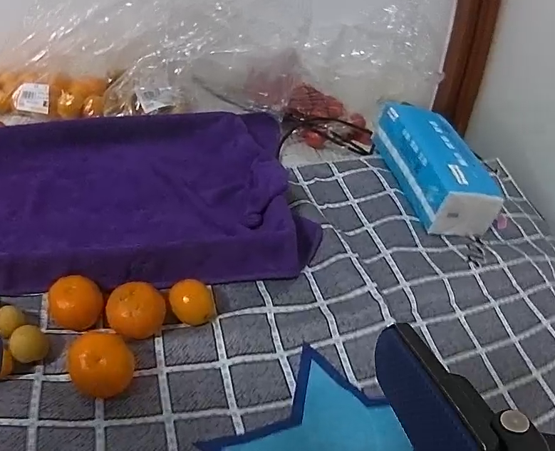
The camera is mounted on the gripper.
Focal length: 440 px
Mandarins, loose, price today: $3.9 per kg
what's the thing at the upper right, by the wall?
a blue and white tissue pack
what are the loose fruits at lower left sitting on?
a grey checked cloth
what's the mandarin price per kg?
Mandarins are $3.9 per kg.
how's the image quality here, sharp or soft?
It's a bit soft and grainy, but the main objects are still easy to make out.
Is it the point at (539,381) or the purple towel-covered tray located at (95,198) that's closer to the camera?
the point at (539,381)
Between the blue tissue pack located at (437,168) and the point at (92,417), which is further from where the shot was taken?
the blue tissue pack located at (437,168)
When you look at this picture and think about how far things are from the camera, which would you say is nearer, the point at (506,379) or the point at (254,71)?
the point at (506,379)
